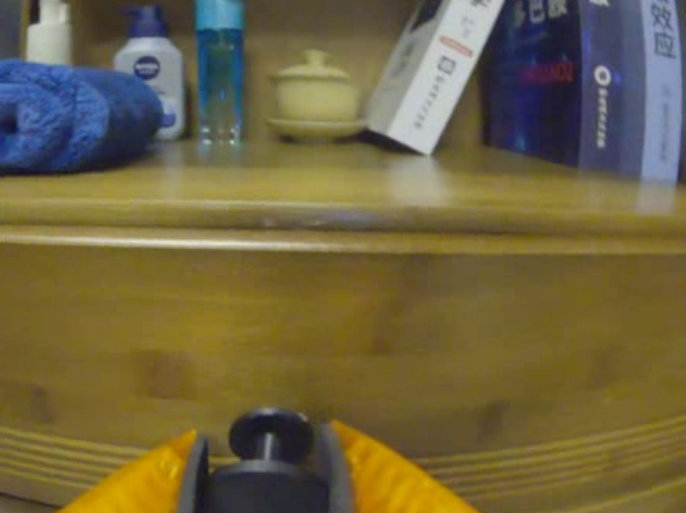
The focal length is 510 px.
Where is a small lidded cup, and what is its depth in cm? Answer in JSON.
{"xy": [318, 89], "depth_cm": 36.1}
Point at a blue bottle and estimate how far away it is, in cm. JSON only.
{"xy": [217, 67], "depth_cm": 38.4}
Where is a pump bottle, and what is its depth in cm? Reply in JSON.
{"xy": [52, 24], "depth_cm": 38.4}
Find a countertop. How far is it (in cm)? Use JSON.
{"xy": [287, 202], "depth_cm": 14.7}
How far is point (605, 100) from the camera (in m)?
0.263
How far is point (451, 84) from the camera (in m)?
0.299
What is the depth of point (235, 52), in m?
0.381
